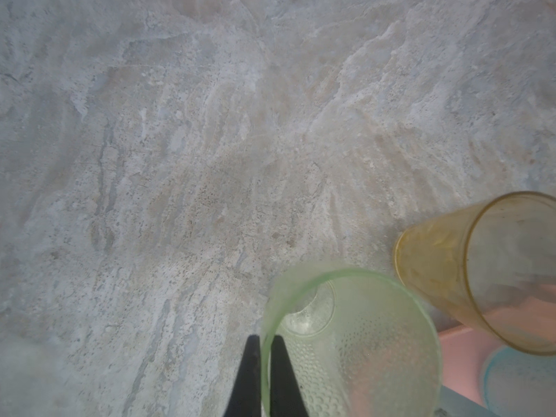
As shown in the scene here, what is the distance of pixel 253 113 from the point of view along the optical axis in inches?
7.99

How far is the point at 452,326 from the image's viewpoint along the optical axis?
18.9cm

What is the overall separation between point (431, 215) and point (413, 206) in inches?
0.65

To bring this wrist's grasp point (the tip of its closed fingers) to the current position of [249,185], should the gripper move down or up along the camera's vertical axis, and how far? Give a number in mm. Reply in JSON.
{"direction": "up", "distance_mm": 71}

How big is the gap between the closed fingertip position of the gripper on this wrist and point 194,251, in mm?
113

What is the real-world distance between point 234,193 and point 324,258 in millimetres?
89

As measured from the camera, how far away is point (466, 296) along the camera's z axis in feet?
0.373

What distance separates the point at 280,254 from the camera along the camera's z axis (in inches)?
7.44

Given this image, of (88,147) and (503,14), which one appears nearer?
(88,147)

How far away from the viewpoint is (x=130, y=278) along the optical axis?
0.178m

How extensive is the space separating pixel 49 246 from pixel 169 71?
16.5 cm

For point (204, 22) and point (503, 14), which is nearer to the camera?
point (204, 22)

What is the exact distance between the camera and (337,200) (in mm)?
198

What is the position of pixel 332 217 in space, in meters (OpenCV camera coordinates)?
(0.045, 0.007, 0.196)

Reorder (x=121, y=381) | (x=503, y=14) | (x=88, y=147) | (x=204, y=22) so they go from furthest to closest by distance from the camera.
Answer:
(x=503, y=14)
(x=204, y=22)
(x=88, y=147)
(x=121, y=381)

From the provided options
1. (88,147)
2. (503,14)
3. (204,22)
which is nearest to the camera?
(88,147)

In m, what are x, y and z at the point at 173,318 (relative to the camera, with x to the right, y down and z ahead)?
(-0.081, 0.080, 0.176)

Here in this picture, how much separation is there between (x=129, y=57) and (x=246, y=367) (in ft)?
0.802

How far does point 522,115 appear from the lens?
221 mm

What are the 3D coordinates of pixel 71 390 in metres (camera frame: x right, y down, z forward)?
(-0.153, 0.126, 0.165)

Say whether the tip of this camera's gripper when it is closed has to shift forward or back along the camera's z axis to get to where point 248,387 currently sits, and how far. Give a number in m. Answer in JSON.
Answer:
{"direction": "back", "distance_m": 0.027}

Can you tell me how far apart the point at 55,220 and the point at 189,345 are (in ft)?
0.464

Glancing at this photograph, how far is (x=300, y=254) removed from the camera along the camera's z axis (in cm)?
19.0

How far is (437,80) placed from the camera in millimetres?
220

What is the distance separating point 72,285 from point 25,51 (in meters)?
0.192

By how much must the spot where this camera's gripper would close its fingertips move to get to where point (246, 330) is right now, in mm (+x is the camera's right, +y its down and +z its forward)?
(-20, 36, 86)

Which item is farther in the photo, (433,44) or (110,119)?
(433,44)
